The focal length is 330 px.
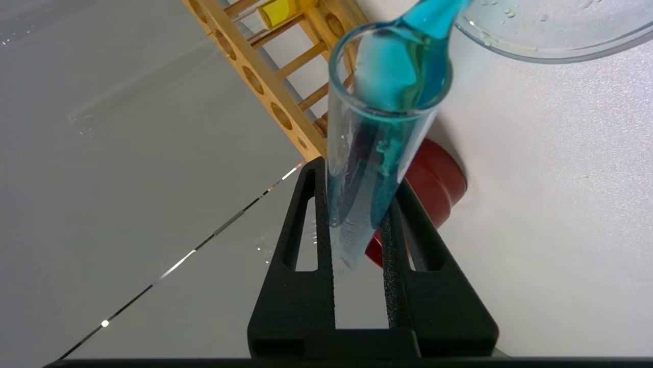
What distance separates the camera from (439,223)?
0.259 metres

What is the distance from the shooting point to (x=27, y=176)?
1.185 feet

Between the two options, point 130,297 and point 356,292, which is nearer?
point 130,297

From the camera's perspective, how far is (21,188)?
36.0 cm

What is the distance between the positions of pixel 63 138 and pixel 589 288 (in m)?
0.517

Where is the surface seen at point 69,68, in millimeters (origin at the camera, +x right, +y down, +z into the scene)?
(-289, -128, 371)

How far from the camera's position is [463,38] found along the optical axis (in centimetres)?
17.6

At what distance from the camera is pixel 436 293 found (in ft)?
0.245

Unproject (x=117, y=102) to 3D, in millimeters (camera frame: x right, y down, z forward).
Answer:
(-241, -93, 383)

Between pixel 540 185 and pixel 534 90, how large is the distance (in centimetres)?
6.8

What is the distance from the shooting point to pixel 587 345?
0.280 metres

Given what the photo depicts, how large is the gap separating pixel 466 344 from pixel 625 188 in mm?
155

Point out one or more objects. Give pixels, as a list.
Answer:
- clear dish [551,46]
- tube [377,154]

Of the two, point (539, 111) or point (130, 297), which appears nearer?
point (539, 111)

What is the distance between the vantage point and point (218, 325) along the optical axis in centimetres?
40.9

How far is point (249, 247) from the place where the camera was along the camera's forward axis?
0.420 meters

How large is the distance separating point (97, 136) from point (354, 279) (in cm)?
36.6

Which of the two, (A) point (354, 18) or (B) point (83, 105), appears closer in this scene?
(A) point (354, 18)
